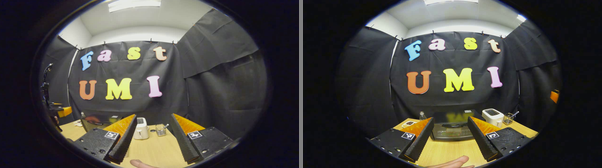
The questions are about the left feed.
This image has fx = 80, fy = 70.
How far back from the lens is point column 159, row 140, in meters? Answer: 0.429m
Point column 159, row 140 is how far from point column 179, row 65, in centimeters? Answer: 107.8cm
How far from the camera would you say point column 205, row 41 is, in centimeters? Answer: 51.7cm
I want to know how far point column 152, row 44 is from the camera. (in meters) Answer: 1.154m
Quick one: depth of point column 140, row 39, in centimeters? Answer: 116.8cm
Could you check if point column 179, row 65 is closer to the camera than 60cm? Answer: No
